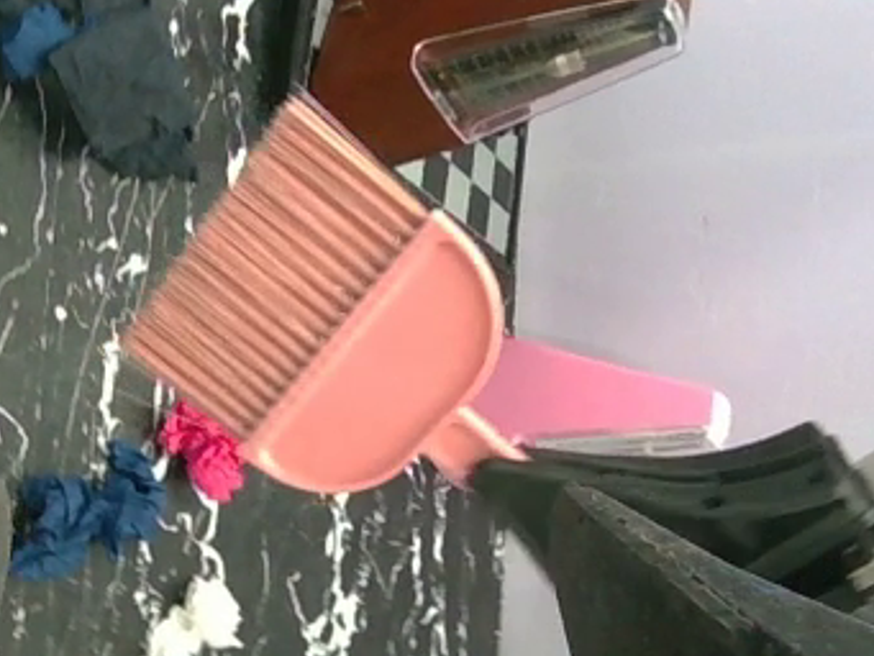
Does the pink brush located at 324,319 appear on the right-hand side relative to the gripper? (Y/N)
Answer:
Y
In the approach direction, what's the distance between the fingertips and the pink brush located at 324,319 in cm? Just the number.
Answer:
15.4
